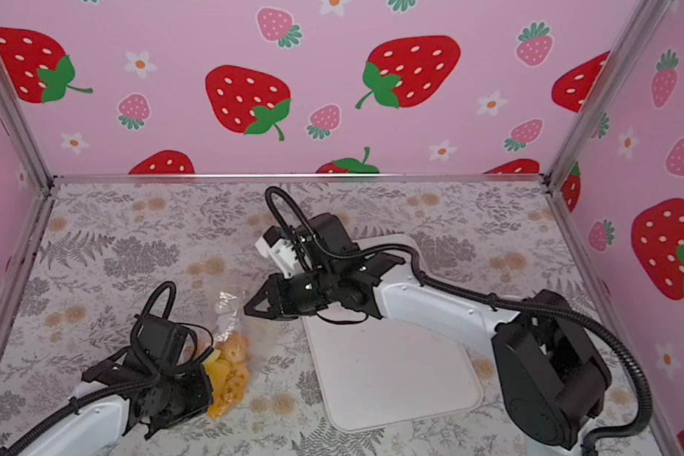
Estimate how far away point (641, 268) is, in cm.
98.5
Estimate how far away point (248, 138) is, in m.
1.19
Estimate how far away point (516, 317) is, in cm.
53.8
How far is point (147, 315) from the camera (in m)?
0.72
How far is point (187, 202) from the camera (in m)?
1.20
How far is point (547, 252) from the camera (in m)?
1.11
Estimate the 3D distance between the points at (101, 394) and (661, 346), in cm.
93.8
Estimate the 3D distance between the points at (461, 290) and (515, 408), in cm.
13.1
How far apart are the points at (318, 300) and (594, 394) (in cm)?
36.1
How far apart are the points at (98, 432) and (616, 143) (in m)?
1.06
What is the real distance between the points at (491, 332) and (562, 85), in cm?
78.1
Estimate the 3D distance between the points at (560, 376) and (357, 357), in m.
0.46
